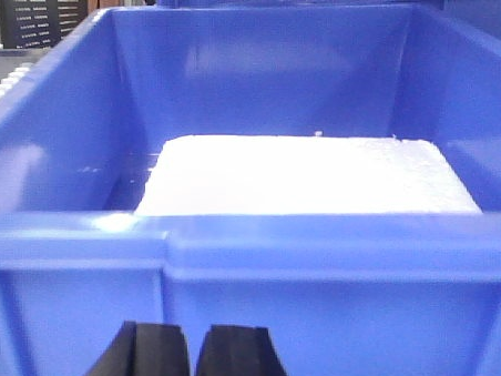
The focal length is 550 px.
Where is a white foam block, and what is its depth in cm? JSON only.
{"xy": [307, 178], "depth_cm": 43.2}
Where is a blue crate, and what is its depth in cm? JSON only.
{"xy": [203, 277], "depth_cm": 19.2}
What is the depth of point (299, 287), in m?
0.21
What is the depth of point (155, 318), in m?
0.22
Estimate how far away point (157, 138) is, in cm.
66.5
